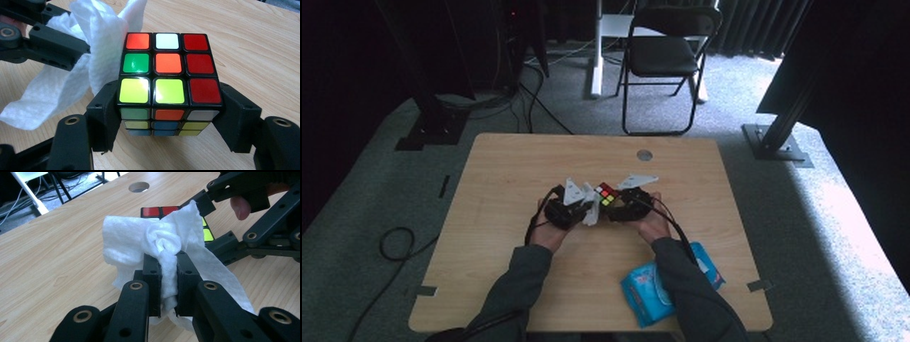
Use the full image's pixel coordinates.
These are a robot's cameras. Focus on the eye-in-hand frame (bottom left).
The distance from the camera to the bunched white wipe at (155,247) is 9.1 cm.
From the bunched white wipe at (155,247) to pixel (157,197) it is 26.2 cm.
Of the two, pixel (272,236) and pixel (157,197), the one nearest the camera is pixel (272,236).
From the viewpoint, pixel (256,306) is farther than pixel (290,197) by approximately 8.2 cm.
